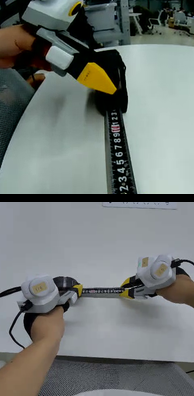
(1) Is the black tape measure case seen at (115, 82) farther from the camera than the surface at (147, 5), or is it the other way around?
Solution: The surface at (147, 5)
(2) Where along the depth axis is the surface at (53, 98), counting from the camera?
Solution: Approx. 12.2 inches
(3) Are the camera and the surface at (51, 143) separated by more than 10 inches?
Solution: No
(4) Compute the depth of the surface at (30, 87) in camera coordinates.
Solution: Approx. 14.2 inches
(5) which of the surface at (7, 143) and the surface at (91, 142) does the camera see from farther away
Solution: The surface at (7, 143)
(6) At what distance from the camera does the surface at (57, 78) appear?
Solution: Approx. 15.7 inches
